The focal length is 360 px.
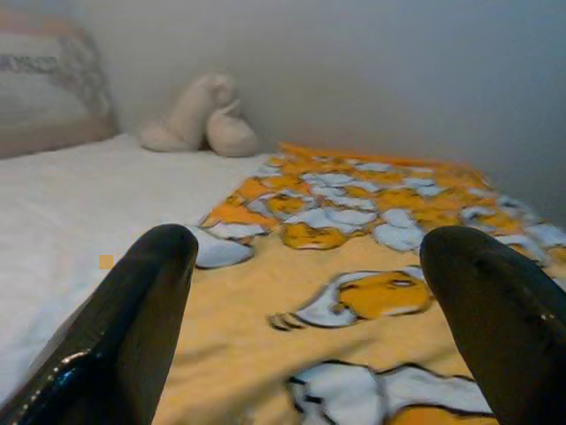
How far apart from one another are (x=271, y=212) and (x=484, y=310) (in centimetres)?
71.2

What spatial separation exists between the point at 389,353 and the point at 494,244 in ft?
1.133

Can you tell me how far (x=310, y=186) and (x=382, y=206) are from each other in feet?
0.702

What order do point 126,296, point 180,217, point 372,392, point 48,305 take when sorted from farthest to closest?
point 180,217 → point 48,305 → point 372,392 → point 126,296

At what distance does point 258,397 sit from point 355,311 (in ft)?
0.558

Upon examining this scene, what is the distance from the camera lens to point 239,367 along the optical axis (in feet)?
1.186

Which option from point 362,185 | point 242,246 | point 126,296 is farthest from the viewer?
point 362,185

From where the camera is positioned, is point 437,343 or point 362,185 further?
point 362,185

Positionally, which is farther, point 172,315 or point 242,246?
point 242,246

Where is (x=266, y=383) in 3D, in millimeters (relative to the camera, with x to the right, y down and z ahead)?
(-15, 167, 347)

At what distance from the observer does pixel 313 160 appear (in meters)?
1.293

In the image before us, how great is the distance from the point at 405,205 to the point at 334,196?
175mm

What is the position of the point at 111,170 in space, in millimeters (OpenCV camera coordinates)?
(-498, -118, 1049)

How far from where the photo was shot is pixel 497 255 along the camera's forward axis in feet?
0.252

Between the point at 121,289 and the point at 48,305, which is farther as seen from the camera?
the point at 48,305

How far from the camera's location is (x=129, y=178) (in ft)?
3.229

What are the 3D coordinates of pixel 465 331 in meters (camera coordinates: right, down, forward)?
(0.043, 0.028, 0.085)

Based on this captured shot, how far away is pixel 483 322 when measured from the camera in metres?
0.077

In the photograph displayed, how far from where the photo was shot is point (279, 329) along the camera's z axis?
1.353 ft

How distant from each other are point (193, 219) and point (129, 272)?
69.5cm

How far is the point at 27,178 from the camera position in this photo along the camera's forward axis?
3.041 feet

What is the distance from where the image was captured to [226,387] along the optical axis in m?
0.342

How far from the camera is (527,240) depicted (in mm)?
686
